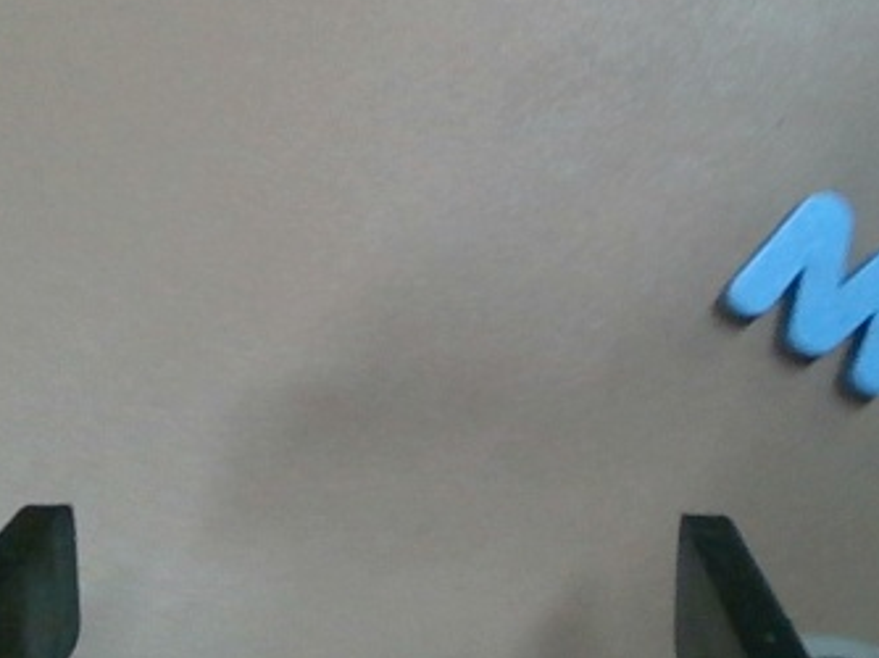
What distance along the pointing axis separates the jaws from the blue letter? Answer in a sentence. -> I'd say 5.0 cm.
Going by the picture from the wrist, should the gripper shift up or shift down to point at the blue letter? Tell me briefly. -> Up, in its own frame.
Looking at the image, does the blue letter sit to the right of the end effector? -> yes
